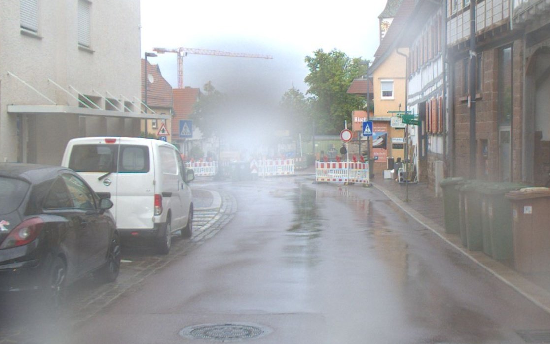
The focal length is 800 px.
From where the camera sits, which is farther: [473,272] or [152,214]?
[152,214]

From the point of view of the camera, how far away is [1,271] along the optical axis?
24.4 ft

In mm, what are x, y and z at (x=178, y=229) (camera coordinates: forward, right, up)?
(14684, -1728, -988)

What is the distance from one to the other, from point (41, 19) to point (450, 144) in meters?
13.6

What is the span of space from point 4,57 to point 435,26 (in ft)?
54.7

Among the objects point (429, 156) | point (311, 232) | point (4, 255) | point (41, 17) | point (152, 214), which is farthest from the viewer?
point (311, 232)

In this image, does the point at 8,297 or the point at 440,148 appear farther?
the point at 440,148

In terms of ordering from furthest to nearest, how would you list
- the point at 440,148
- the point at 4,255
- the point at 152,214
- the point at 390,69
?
1. the point at 390,69
2. the point at 440,148
3. the point at 152,214
4. the point at 4,255

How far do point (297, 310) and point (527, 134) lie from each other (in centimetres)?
1262

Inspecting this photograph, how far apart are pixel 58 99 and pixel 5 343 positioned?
48.6 feet

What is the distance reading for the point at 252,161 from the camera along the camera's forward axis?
44.8 meters

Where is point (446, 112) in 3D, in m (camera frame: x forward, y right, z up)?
(27.56, 6.03, 1.97)

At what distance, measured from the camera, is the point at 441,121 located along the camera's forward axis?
2794 cm

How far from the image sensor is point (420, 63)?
36115 millimetres

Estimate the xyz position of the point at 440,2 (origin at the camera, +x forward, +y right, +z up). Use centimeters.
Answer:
(2802, 592, 578)

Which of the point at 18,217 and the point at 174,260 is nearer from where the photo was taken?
the point at 18,217

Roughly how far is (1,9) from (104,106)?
7274 millimetres

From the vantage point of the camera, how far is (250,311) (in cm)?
843

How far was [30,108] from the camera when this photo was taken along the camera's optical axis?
59.2 ft

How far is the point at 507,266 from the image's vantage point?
11.1 metres

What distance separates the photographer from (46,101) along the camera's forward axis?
20408mm

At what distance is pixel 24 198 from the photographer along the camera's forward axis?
749 centimetres

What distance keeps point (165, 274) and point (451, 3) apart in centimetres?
1771
